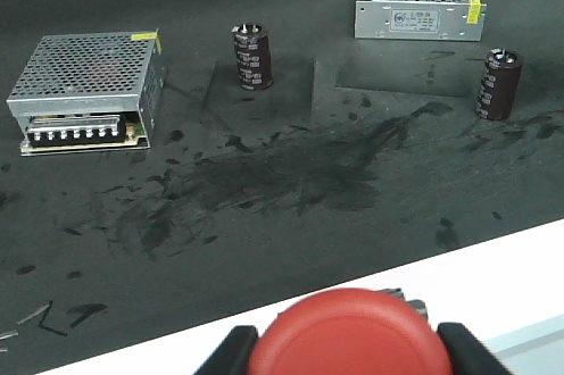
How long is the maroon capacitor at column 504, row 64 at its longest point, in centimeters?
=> 5.6 cm.
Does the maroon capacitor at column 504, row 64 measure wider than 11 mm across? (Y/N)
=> Y.
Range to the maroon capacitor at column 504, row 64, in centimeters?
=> 44.8 cm.
